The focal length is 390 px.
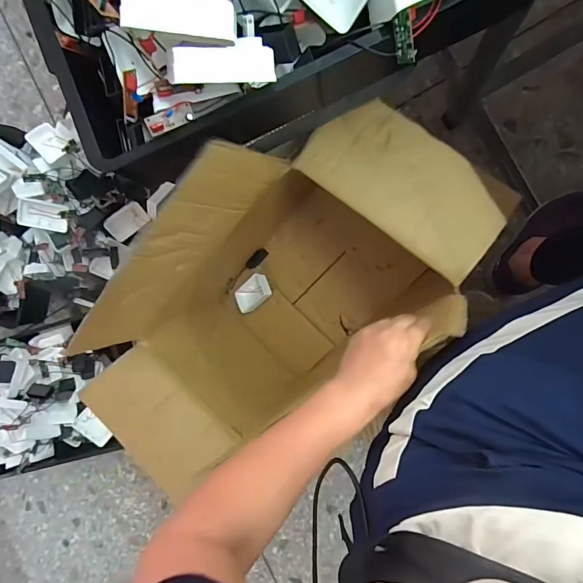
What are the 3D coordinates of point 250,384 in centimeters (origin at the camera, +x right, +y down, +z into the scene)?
(-9.1, 20.3, 84.7)

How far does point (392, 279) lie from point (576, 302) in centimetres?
43.2

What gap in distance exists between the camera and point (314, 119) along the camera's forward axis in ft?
1.559

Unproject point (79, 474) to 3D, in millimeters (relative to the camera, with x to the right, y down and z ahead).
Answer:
(-587, 505, 1069)

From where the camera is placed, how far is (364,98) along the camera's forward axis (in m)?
0.476

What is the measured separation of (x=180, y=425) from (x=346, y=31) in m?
0.624

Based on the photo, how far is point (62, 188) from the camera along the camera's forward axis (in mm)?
822

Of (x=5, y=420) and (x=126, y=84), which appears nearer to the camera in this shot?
(x=126, y=84)

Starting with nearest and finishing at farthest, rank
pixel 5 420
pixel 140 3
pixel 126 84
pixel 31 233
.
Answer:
1. pixel 140 3
2. pixel 126 84
3. pixel 5 420
4. pixel 31 233

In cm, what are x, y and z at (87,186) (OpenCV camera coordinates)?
(-43.9, -22.6, 83.1)

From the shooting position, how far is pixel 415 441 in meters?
0.332

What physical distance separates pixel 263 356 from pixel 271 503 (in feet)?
1.970

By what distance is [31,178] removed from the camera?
2.569 feet

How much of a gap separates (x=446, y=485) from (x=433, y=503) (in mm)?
17

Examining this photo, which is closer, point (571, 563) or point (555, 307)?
point (571, 563)

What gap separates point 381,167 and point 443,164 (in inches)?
3.01

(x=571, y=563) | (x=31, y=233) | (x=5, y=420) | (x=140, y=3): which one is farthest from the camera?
(x=31, y=233)

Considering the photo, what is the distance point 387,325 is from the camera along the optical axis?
40.4 centimetres

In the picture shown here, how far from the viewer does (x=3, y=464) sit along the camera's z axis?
1.001 metres

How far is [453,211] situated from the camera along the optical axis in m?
0.484

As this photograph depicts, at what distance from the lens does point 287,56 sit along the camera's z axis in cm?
36.2

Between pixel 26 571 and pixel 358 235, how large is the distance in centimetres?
131.7

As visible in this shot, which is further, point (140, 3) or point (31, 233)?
point (31, 233)
